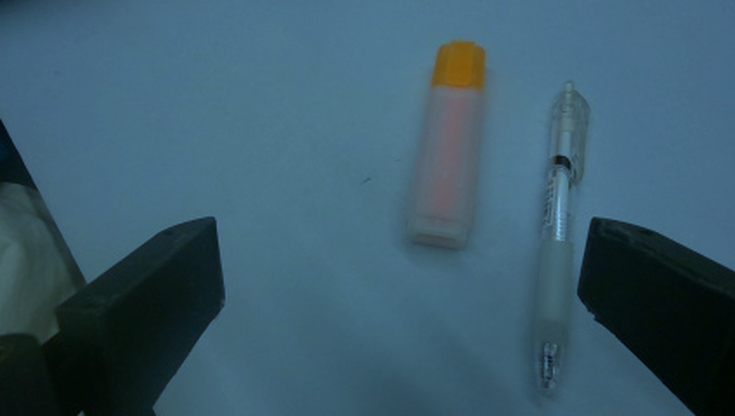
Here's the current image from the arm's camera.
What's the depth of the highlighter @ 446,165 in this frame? Approximately 6.2 inches.
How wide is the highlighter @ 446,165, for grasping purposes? Around 1.0 inches across.
